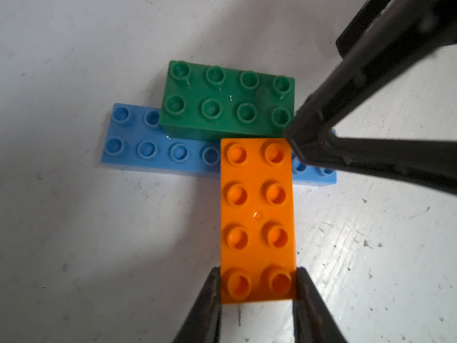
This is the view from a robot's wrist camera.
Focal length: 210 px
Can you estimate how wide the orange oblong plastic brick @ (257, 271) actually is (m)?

0.031 meters

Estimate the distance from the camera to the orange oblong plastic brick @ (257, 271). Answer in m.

0.084 meters

